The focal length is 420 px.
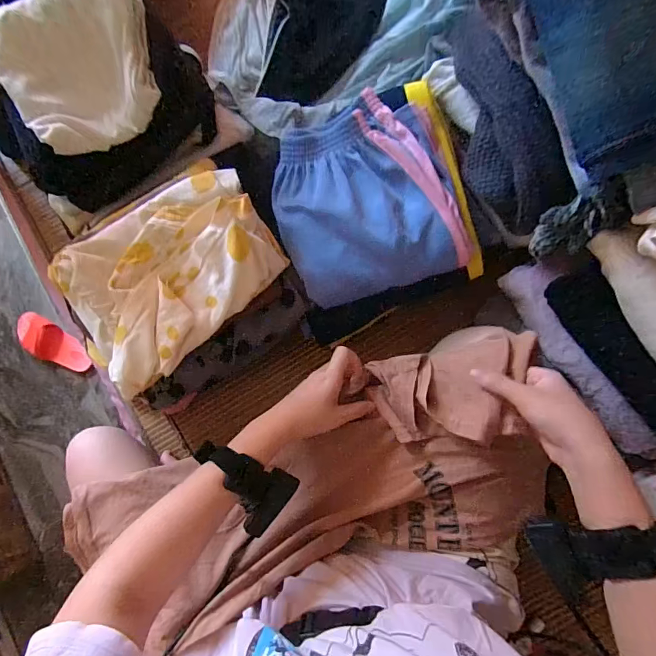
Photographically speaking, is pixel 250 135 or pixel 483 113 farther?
pixel 250 135

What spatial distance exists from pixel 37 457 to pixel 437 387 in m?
0.998

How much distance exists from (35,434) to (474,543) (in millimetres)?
1034

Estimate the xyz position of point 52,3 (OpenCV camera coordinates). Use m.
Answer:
(-0.309, -0.356, 0.477)

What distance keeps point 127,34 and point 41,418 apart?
0.892m

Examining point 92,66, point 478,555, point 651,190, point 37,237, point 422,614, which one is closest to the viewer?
point 422,614

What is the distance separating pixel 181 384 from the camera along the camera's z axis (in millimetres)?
529

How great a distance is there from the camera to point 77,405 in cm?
97.5

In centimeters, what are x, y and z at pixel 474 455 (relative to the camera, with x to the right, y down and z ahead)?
(15.7, 14.2, 46.1)

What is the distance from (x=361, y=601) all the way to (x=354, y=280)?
1.150ft

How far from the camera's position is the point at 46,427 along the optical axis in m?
0.963

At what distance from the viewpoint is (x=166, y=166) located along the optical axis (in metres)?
0.581

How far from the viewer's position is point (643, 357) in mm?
443

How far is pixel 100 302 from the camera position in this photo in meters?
0.445

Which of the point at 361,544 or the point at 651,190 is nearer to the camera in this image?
the point at 651,190

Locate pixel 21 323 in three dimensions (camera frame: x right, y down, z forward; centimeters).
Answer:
(-79.1, -1.1, 100.0)

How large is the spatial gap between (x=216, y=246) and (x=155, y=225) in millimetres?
75

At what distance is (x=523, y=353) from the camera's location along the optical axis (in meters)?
0.446

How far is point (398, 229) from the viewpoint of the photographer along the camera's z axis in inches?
19.73

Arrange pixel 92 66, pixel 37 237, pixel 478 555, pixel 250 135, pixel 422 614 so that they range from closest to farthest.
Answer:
pixel 422 614 < pixel 478 555 < pixel 92 66 < pixel 250 135 < pixel 37 237

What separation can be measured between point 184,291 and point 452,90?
1.308 ft

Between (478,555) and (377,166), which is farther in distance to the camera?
(377,166)

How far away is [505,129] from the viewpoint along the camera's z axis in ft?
1.592
